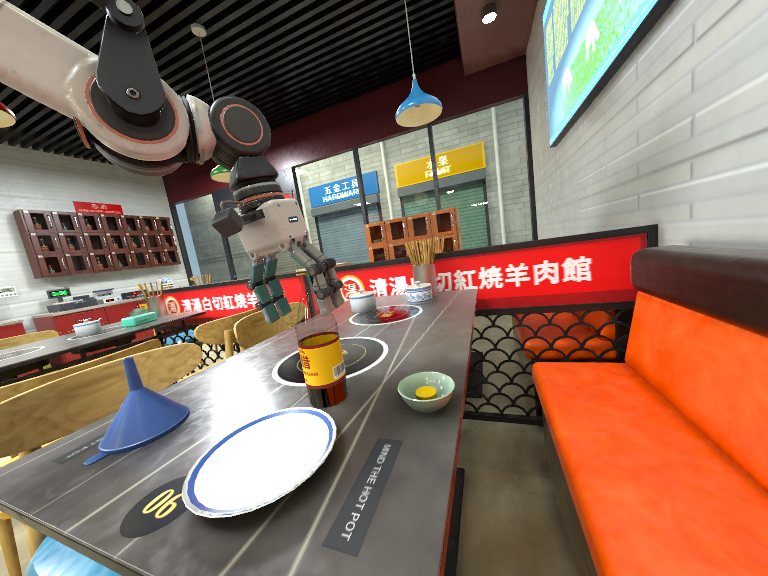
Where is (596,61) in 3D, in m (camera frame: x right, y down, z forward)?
(0.992, -1.057, 1.256)

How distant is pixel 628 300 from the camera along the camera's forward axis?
1075 millimetres

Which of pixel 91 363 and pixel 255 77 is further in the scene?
pixel 255 77

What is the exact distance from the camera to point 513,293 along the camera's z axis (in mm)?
1216

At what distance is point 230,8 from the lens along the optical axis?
224.3 cm

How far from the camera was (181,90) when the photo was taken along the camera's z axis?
10.192 ft

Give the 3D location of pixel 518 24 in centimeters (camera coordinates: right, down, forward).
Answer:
(128.2, -251.2, 256.6)

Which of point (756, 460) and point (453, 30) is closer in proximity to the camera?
point (756, 460)

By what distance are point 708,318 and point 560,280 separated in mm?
523

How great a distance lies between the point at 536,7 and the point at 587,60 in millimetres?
1739

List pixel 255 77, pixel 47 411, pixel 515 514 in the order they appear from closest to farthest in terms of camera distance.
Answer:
1. pixel 47 411
2. pixel 515 514
3. pixel 255 77

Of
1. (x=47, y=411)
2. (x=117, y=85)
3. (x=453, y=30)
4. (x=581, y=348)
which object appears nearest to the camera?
(x=117, y=85)

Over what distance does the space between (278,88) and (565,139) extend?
322.7cm

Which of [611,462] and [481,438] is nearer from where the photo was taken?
[611,462]

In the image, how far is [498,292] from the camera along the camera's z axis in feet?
4.06

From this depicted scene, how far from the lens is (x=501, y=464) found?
116.5 centimetres

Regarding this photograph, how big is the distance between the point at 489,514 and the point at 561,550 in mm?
217

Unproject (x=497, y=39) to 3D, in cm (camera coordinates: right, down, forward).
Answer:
(114.9, -251.5, 272.4)

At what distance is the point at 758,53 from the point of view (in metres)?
0.60

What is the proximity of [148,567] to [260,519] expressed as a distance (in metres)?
0.09

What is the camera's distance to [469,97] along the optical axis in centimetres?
328.1

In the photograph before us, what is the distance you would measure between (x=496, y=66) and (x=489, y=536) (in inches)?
164.65

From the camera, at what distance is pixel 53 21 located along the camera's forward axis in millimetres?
2095
